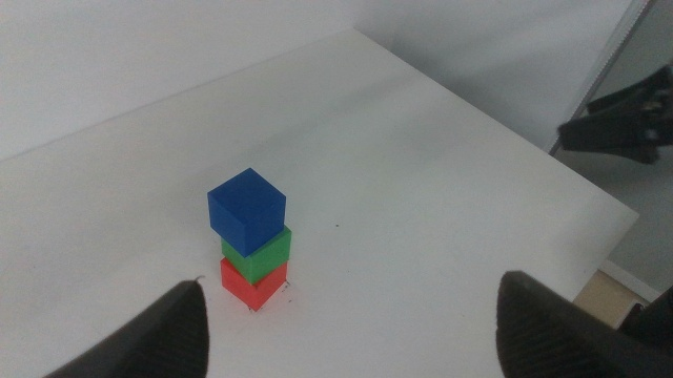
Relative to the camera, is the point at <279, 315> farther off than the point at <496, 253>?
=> no
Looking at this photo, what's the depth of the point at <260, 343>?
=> 495mm
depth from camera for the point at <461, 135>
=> 758mm
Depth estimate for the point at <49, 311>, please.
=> 493mm
